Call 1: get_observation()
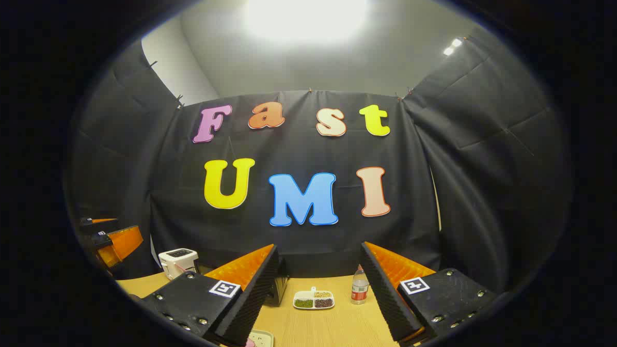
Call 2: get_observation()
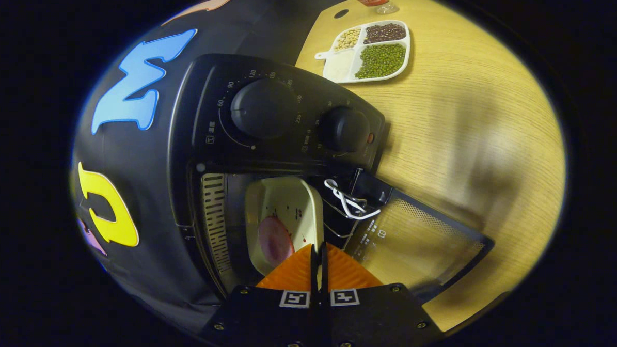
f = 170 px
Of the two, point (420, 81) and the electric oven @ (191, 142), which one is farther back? point (420, 81)
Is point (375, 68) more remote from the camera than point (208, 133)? yep
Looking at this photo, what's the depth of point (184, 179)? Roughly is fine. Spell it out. eight centimetres
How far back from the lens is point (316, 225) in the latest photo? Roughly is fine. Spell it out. thirteen centimetres
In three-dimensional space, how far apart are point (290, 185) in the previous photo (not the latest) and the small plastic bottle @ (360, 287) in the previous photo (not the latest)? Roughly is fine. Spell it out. sixty centimetres
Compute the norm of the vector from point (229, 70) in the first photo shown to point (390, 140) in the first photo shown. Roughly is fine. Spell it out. two hundred forty-two centimetres
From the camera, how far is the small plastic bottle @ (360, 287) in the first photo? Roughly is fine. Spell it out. forty-two centimetres
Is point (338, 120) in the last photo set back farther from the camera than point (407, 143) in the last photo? nope
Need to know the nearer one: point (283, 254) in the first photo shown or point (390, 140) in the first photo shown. point (283, 254) in the first photo shown
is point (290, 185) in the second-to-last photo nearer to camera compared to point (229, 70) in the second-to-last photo yep
